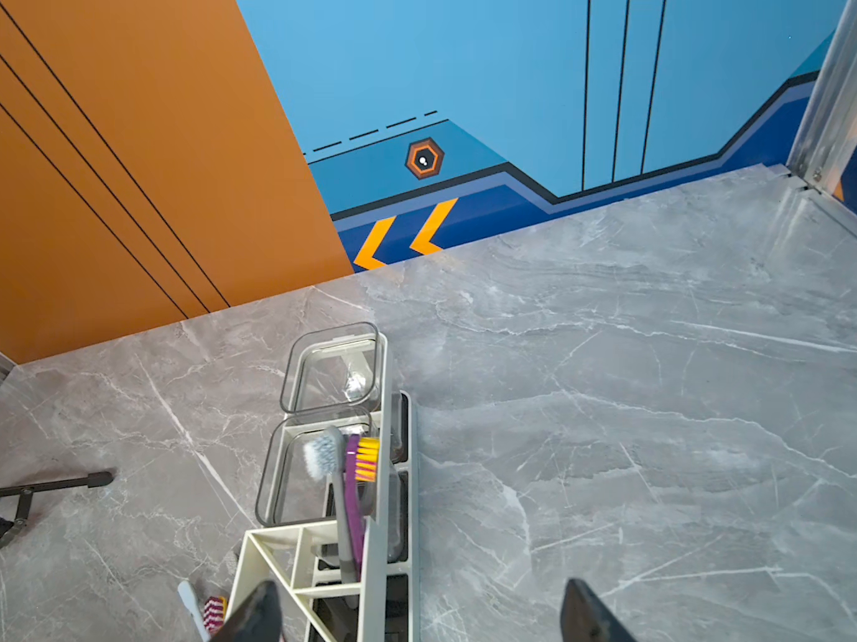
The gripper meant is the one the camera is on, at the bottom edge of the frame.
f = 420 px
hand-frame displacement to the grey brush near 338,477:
4 centimeters to the left; 4 centimeters down; 9 centimeters forward
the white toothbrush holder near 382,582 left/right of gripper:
Left
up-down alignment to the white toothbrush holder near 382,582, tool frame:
12 centimeters down
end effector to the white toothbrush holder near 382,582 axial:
10 centimeters
